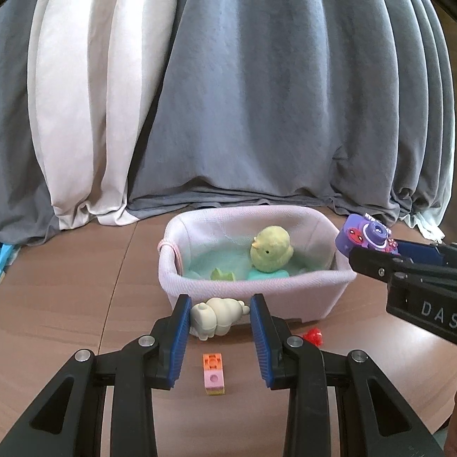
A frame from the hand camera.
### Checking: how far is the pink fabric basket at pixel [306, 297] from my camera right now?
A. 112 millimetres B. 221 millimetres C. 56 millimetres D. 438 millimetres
B

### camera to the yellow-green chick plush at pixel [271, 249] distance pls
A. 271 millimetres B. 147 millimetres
A

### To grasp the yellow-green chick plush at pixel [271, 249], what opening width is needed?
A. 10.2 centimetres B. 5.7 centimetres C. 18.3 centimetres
B

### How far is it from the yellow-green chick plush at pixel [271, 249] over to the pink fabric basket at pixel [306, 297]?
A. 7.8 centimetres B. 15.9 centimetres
A

